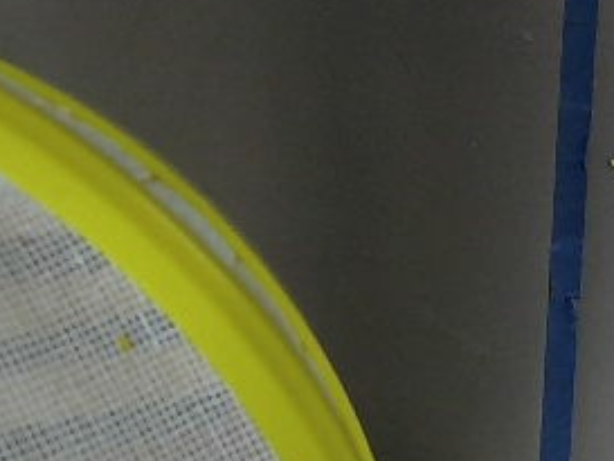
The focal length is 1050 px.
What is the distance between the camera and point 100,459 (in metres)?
0.166

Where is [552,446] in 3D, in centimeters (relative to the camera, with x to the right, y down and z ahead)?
(7.7, 6.7, 32.1)

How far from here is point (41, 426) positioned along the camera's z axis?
0.167 metres

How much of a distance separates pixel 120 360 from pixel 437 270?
0.167 meters

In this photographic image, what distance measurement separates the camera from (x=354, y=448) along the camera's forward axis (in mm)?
129

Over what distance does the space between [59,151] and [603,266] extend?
0.755 feet

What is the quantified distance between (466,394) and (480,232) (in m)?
0.050

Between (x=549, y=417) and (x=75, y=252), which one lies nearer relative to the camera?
(x=75, y=252)

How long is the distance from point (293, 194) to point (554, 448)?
0.114 meters

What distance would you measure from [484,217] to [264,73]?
7.7 centimetres

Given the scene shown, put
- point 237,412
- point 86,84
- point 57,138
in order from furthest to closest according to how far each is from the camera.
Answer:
point 86,84, point 237,412, point 57,138

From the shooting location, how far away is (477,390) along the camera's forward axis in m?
0.318

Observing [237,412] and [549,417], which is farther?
[549,417]

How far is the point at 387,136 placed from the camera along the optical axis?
31.0 cm

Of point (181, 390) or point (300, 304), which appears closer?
point (181, 390)

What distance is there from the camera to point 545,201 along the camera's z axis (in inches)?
12.43

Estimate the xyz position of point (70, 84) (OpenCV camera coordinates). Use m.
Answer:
(-0.066, -0.041, 0.302)

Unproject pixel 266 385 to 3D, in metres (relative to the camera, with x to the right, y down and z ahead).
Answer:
(-0.005, 0.019, 0.126)

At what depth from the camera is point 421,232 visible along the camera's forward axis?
31.3cm

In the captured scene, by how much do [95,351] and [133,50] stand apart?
0.157m

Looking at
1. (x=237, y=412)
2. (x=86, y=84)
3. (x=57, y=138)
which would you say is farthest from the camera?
(x=86, y=84)

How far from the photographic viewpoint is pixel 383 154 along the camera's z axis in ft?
1.019

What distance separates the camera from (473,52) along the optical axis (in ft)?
1.020
